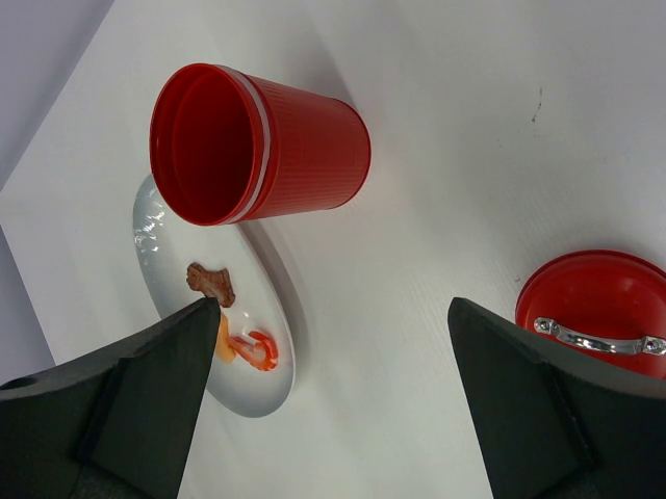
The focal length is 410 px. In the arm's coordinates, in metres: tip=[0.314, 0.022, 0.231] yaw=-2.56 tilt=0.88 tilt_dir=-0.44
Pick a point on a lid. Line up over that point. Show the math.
Lid: pixel (597, 300)
Where the gripper would land: (480, 243)
Error right in the picture ≈ 0.085 m
Error up in the picture ≈ -0.032 m
Picture right, in the arm's axes = (cos(yaw), sin(yaw)) = (cos(-2.56), sin(-2.56)) = (-0.836, -0.549)
Picture up, in the arm's axes = (-sin(yaw), cos(yaw)) = (0.549, -0.836)
Move = error right · picture right + error up · picture up = 0.085 · (-0.836, -0.549) + (-0.032) · (0.549, -0.836) = (-0.089, -0.020) m
Target = tip + move = (0.314, 0.022) + (-0.089, -0.020) = (0.225, 0.002) m
Length of the move = √((-0.089)² + (-0.020)²) = 0.091 m
Lined up already (within 0.02 m)? 0.091 ≥ 0.02, so no
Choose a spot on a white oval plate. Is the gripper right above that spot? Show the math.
White oval plate: pixel (170, 243)
Where the gripper would land: (480, 243)
Error right in the picture ≈ -0.384 m
Error up in the picture ≈ -0.023 m
Picture right, in the arm's axes = (cos(yaw), sin(yaw)) = (cos(-2.56), sin(-2.56)) = (-0.836, -0.549)
Picture up, in the arm's axes = (-sin(yaw), cos(yaw)) = (0.549, -0.836)
Move = error right · picture right + error up · picture up = -0.384 · (-0.836, -0.549) + (-0.023) · (0.549, -0.836) = (0.308, 0.230) m
Target = tip + move = (0.314, 0.022) + (0.308, 0.230) = (0.622, 0.252) m
Length of the move = √(0.308² + 0.230²) = 0.384 m
Lined up (within 0.02 m)? 0.384 ≥ 0.02, so no
